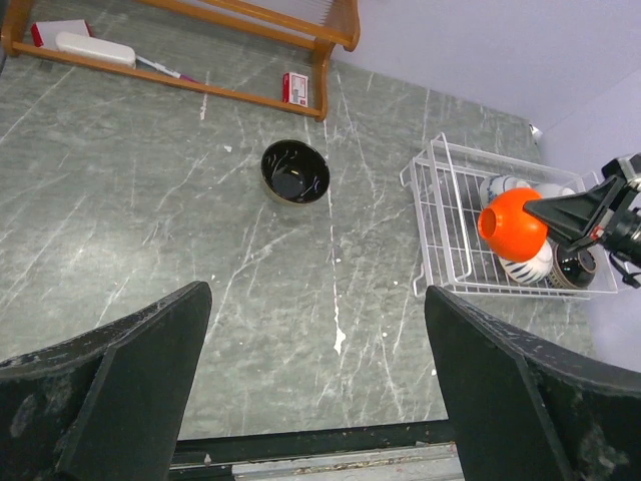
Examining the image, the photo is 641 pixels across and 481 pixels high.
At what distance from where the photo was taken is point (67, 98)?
1.884 ft

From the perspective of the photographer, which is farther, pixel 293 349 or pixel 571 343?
pixel 571 343

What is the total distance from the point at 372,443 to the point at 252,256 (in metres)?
0.330

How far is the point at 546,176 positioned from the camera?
35.67 inches

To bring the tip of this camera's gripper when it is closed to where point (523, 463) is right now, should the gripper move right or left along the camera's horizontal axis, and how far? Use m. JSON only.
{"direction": "right", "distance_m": 0.039}

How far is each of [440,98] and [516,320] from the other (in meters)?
0.523

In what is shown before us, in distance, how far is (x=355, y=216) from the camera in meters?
0.700

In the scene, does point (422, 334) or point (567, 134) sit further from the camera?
point (567, 134)

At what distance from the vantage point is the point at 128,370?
0.295 feet

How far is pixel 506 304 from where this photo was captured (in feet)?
2.525

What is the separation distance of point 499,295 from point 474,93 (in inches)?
19.65

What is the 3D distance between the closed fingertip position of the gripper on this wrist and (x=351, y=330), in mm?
488

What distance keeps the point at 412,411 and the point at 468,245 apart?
30.4cm

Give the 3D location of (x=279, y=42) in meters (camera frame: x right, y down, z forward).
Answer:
(-0.079, -0.401, 0.779)

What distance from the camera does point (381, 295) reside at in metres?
0.664

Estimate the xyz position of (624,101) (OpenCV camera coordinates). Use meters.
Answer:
(0.682, -0.316, 0.867)

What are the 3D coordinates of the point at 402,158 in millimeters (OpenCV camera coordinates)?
(168, -172, 799)

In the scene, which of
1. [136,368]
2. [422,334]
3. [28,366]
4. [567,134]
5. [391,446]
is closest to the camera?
[28,366]

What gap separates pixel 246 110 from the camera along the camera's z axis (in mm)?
692

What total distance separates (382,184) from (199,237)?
0.359 m

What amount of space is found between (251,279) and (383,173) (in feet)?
1.122

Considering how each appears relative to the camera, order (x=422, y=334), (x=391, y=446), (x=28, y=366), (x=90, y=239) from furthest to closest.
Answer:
(x=422, y=334)
(x=391, y=446)
(x=90, y=239)
(x=28, y=366)

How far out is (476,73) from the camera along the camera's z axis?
873 millimetres

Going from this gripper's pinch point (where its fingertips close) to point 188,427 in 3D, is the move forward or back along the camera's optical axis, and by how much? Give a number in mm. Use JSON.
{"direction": "forward", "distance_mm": 338}

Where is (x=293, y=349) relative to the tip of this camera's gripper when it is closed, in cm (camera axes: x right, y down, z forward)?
(-3.8, 13.6, 42.4)

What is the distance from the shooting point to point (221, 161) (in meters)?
0.636

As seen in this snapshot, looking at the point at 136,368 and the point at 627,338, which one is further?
the point at 627,338
